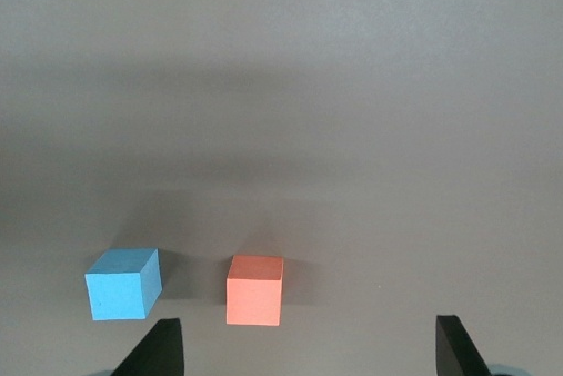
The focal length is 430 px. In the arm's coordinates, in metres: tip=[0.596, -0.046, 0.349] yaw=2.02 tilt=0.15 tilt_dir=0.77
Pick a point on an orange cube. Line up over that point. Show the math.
Orange cube: pixel (254, 277)
Going straight down, the gripper lands at: (310, 139)
Gap right in the picture ≈ -0.067 m
Gap up in the picture ≈ -0.149 m
Picture right, in the arm's axes = (cos(yaw), sin(yaw)) = (cos(2.02), sin(2.02)) = (-0.434, 0.901)
Picture up, in the arm's axes = (-sin(yaw), cos(yaw)) = (-0.901, -0.434)
Move = gap right × picture right + gap up × picture up = -0.067 × (-0.434, 0.901) + (-0.149) × (-0.901, -0.434) = (0.163, 0.004) m
Target = tip + move = (0.596, -0.046) + (0.163, 0.004) = (0.759, -0.042) m
Length of the move = √(0.163² + 0.004²) = 0.163 m
Lined up to begin with (within 0.02 m)? 0.163 ≥ 0.02, so no
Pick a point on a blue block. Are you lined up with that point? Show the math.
Blue block: pixel (124, 285)
Going straight down, the gripper lands at: (310, 139)
Gap right in the picture ≈ -0.209 m
Gap up in the picture ≈ -0.147 m
Picture right, in the arm's axes = (cos(yaw), sin(yaw)) = (cos(2.02), sin(2.02)) = (-0.434, 0.901)
Picture up, in the arm's axes = (-sin(yaw), cos(yaw)) = (-0.901, -0.434)
Move = gap right × picture right + gap up × picture up = -0.209 × (-0.434, 0.901) + (-0.147) × (-0.901, -0.434) = (0.223, -0.125) m
Target = tip + move = (0.596, -0.046) + (0.223, -0.125) = (0.819, -0.171) m
Length of the move = √(0.223² + (-0.125)²) = 0.256 m
Lined up (within 0.02 m)? 0.256 ≥ 0.02, so no
